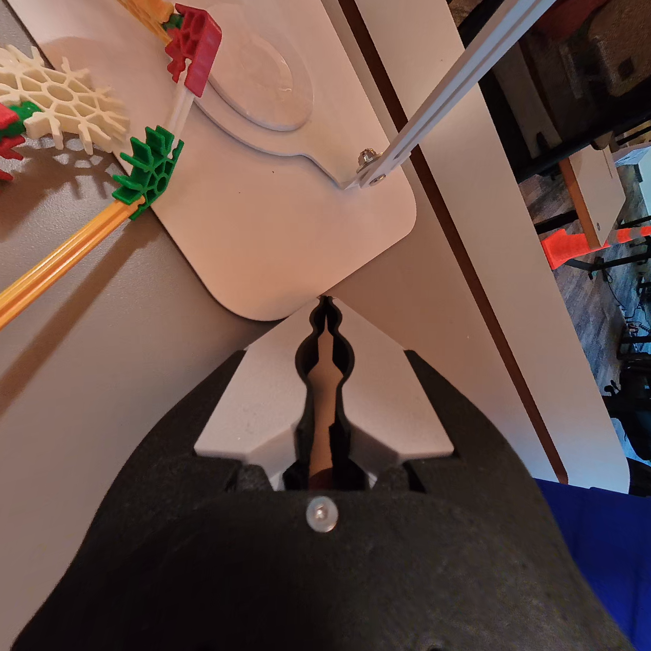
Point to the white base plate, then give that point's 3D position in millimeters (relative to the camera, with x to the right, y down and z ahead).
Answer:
[281,229], at (-23, -51, 145)

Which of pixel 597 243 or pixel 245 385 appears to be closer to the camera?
pixel 245 385

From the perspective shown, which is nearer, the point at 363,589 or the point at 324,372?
the point at 363,589

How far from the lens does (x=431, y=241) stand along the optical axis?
0.22 m

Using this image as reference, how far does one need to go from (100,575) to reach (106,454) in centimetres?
6.8

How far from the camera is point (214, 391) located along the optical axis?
0.08m

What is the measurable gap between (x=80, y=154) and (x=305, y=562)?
0.15m

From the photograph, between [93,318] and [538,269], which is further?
[538,269]

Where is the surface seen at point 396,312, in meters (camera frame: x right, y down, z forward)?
(0.049, -0.009, 0.187)

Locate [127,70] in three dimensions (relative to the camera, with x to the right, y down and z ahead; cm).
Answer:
(-8.3, -10.8, 11.5)

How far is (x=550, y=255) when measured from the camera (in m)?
2.47

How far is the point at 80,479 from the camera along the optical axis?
0.09m

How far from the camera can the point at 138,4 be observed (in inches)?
3.98

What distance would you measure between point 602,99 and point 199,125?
1.20m

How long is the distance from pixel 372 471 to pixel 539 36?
130.0 cm

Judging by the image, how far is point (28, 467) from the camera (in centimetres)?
8.8

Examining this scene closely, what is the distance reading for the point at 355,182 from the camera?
0.16 meters

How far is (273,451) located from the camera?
66mm
